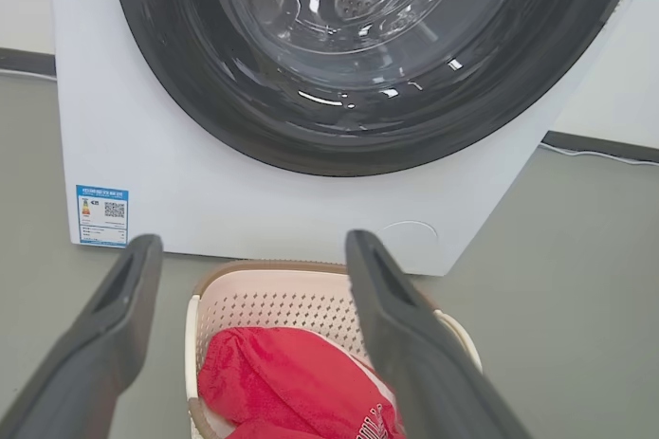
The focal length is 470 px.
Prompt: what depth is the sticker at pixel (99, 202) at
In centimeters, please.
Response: around 65.1 centimeters

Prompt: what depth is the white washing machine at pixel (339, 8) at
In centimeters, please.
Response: around 52.2 centimeters

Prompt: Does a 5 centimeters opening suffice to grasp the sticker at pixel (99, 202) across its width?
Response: no

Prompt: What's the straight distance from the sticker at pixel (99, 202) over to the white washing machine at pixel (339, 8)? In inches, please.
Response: around 15.9 inches

